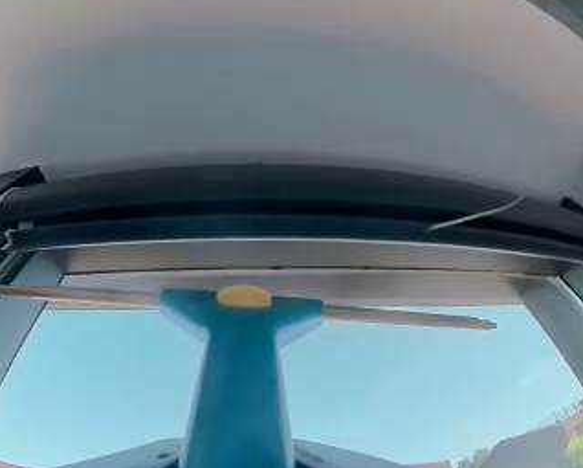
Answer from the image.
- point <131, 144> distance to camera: 285 millimeters
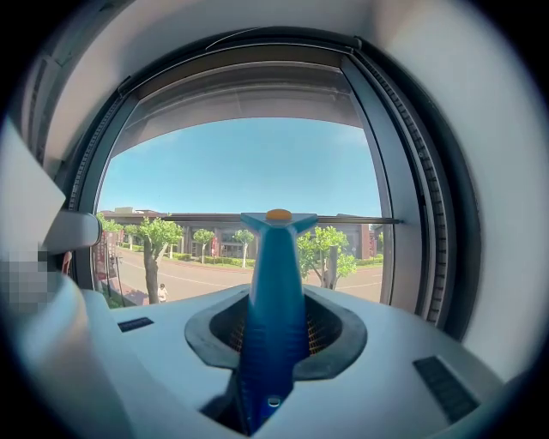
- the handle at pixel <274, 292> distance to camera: 70 millimeters
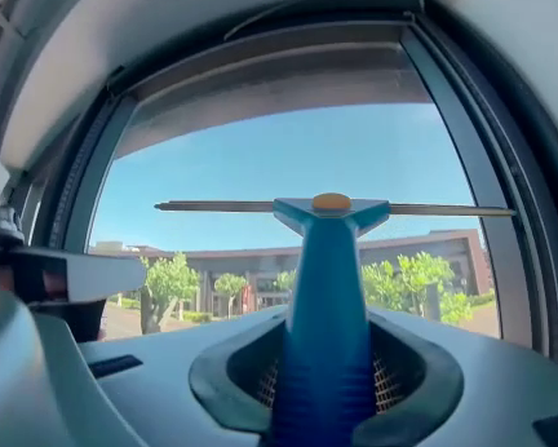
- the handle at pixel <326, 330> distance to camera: 71 millimeters
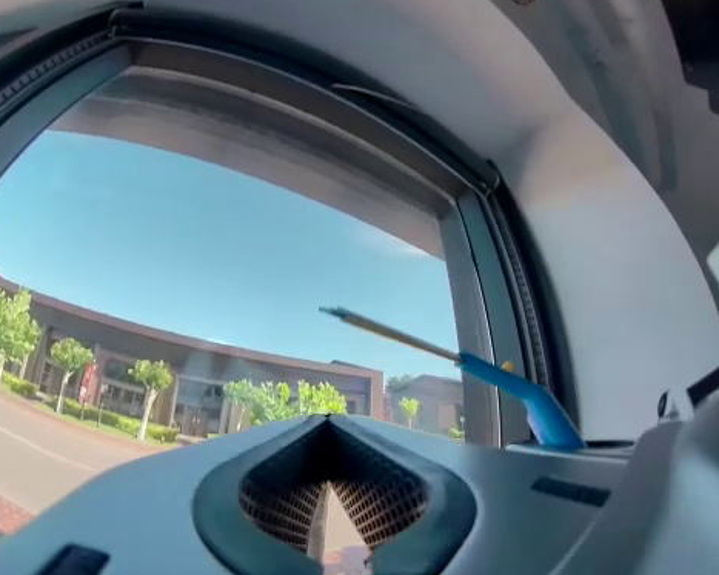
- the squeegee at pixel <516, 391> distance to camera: 155 millimeters
